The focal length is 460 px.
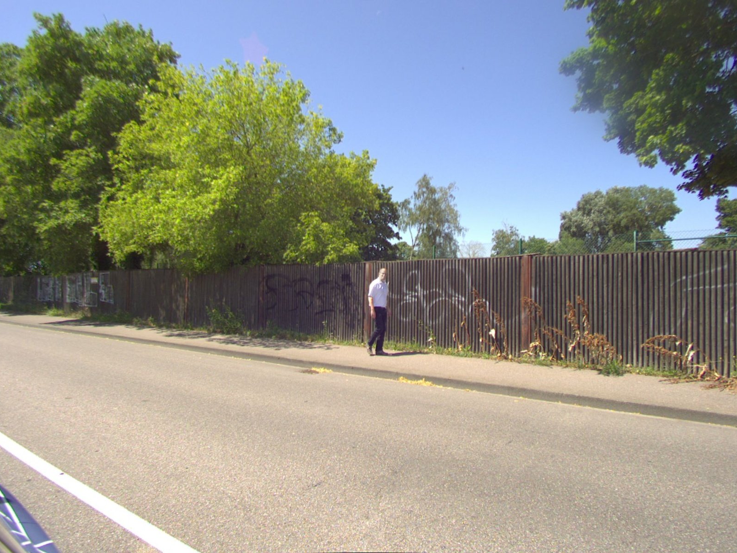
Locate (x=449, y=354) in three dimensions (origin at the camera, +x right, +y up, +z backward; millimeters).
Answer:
(1726, -1608, -9807)

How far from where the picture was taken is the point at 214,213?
11001mm

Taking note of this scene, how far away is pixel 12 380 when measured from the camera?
7619 mm

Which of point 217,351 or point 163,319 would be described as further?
point 163,319

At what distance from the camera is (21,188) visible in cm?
1940

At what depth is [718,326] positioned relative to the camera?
740cm

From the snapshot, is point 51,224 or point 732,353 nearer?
point 732,353

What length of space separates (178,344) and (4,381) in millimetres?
4851

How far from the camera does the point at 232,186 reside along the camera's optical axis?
11.3 m

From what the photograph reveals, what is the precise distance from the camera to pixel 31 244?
1892 centimetres

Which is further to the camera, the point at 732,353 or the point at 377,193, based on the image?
the point at 377,193

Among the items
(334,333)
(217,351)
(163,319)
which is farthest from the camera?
(163,319)

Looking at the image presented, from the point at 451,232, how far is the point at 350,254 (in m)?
64.4

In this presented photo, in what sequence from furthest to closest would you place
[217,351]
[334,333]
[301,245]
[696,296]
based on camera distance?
[301,245], [334,333], [217,351], [696,296]

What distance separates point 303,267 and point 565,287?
6951 mm

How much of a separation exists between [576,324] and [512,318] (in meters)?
1.19

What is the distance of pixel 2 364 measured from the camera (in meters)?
9.44

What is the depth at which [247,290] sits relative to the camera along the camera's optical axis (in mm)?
14240

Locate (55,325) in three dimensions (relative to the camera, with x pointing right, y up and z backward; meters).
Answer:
(-12.36, -1.87, -18.18)

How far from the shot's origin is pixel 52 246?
1987 cm

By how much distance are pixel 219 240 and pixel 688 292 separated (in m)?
11.1

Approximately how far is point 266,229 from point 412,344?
16.8ft

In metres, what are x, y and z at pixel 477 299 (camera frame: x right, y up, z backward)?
(2.34, -0.47, -9.81)
